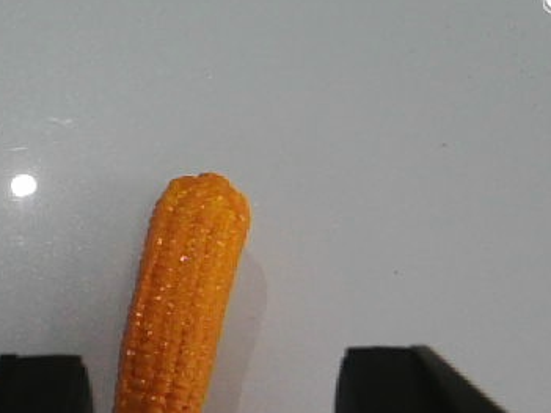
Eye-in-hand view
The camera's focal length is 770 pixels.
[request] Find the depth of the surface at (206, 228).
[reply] ~13.6 inches
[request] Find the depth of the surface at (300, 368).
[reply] ~14.2 inches
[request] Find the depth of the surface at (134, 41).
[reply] ~17.5 inches
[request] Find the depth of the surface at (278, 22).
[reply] ~18.2 inches
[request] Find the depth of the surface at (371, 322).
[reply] ~14.8 inches
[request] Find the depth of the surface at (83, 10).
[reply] ~17.7 inches
